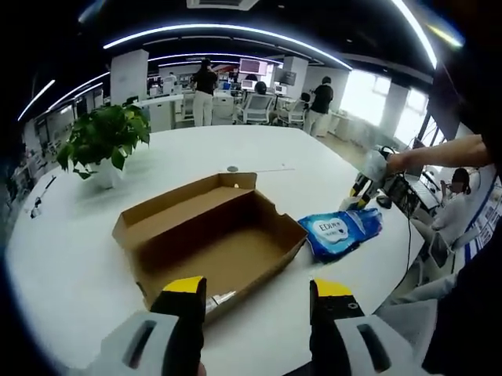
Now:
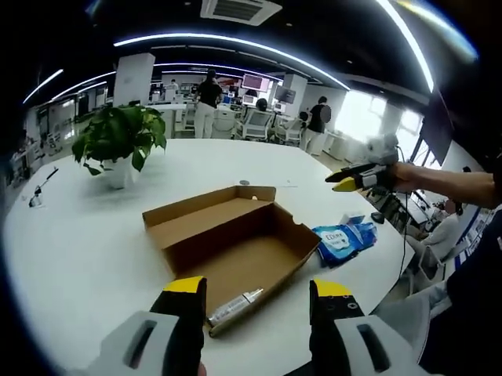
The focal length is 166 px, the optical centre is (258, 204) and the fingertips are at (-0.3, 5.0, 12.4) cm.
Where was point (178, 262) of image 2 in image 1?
[154, 260]
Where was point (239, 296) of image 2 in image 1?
[219, 292]
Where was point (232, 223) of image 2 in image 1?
[208, 215]
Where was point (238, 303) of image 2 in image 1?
[218, 300]
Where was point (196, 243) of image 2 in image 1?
[173, 238]
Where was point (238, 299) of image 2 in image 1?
[219, 296]
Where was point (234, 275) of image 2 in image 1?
[213, 271]
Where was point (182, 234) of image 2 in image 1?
[159, 230]
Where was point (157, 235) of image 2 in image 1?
[134, 233]
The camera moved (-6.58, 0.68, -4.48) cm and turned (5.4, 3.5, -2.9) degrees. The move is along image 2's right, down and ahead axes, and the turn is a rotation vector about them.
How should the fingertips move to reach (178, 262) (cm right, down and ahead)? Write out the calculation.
In image 1: (154, 260)
Lens distortion: too large to triangulate
Estimated depth ~ 27.7 cm
Right of the camera ~ -15.4 cm
Down from the camera ~ 11.3 cm
From the fingertips = (right, down, depth) - fingertips = (-15.4, 11.3, 27.7) - (-0.3, 5.0, 12.4) = (-15.1, 6.3, 15.3) cm
Would the fingertips close on that exact spot? no
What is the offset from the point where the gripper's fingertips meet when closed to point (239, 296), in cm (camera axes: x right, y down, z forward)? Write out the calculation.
In image 1: (219, 292)
Lens distortion: too large to triangulate
Estimated depth ~ 28.4 cm
Right of the camera ~ -3.8 cm
Down from the camera ~ 17.9 cm
From the fingertips = (right, down, depth) - fingertips = (-3.8, 17.9, 28.4) - (-0.3, 5.0, 12.4) = (-3.5, 12.9, 16.0) cm
Would the fingertips close on that exact spot? no
